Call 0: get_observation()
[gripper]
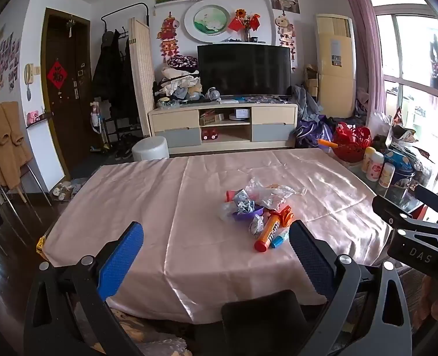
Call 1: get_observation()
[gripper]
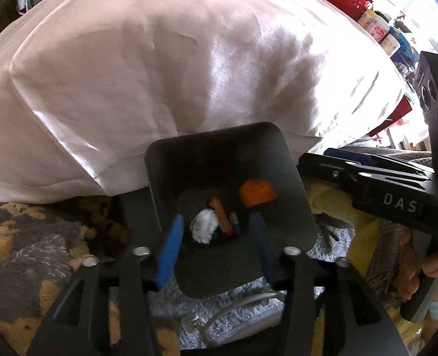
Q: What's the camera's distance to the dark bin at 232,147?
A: around 28.0cm
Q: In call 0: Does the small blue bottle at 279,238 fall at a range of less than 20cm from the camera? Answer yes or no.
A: no
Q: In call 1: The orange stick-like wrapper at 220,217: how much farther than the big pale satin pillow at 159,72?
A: around 27.8cm
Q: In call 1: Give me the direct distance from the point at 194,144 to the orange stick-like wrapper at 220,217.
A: around 20.6cm
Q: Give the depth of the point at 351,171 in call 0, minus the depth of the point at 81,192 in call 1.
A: 35.5cm
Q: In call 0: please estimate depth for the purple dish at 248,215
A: around 36.6cm
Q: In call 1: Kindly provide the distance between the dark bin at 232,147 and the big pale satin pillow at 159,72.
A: around 18.2cm
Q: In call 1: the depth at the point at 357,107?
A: around 21.2cm
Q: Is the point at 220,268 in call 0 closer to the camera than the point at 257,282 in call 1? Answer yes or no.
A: yes
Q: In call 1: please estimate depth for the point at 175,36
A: around 8.8cm
